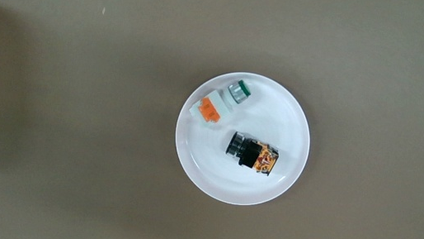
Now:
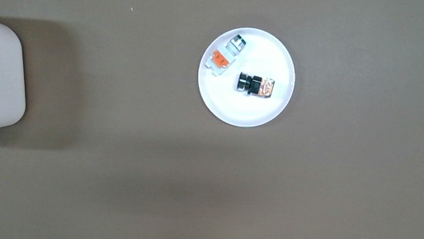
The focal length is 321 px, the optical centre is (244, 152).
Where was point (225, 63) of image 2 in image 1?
[215, 117]
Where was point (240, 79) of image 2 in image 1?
[232, 143]
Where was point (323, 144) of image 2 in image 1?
out of view
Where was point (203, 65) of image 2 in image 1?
[185, 112]
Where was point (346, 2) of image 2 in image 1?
[407, 65]
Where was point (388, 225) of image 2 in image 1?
out of view
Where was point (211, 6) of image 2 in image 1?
[212, 30]
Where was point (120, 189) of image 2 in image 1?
[60, 235]
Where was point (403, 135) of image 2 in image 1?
out of view
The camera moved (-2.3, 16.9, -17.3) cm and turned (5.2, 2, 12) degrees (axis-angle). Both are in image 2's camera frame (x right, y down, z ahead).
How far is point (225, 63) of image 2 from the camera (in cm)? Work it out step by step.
In image 1: (215, 117)
Lens distortion: small
With the camera's turn undone = (215, 117) rotated by (-5.2, -2, -12) degrees = (200, 154)
Shift in y = 154 - 63 = 91 px
Pixels from centre = 154 - 152 = 2 px
Depth = (focal length * move down - pixels from centre * move ahead) / shift = (321 * 16.9 - 2 * (-17.3)) / 91 = (5424.9 - (-34.6)) / 91 = 5459.5 / 91 = 60.0 cm
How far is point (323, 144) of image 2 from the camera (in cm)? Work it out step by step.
In image 1: out of view, so can't triangulate
Estimated depth: about 64.0 cm
